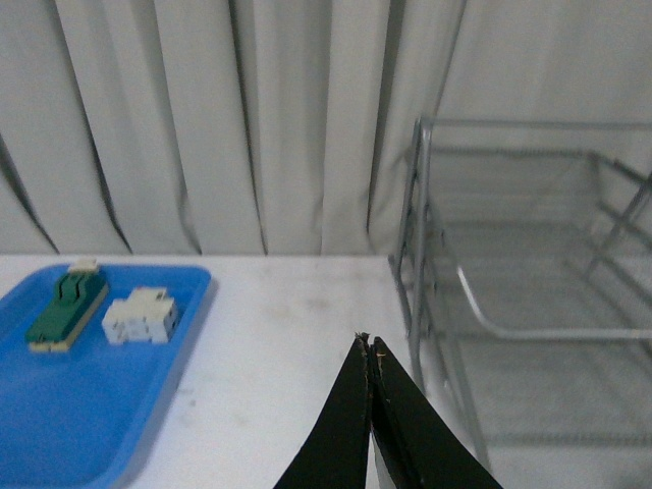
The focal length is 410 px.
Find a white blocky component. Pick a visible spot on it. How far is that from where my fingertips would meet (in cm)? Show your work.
Where the fingertips would meet: pixel (361, 336), depth: about 10.2 cm
White blocky component: pixel (141, 318), depth: about 49.3 cm
Ahead = object depth - fingertip depth = 49.3 - 10.2 = 39.1 cm
Right of the fingertips: about -23.4 cm
Down from the fingertips: about 6.1 cm
Distance = sqrt(ahead^2 + right^2 + down^2) = sqrt(39.1^2 + (-23.4)^2 + 6.1^2) = 46.0 cm
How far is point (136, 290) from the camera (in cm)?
54.1
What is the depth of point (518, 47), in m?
0.48
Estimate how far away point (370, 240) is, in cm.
66.3
